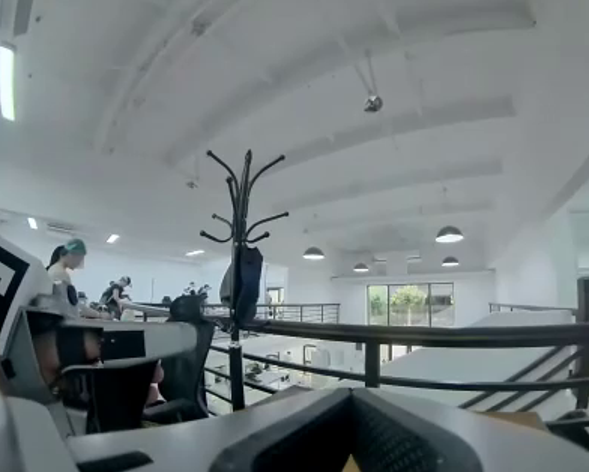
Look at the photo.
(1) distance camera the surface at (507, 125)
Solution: about 2436 mm
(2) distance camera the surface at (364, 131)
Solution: about 3475 mm
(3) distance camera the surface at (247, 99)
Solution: about 3110 mm
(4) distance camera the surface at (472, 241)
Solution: about 5074 mm
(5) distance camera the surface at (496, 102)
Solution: about 2251 mm
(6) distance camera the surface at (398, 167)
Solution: about 4068 mm
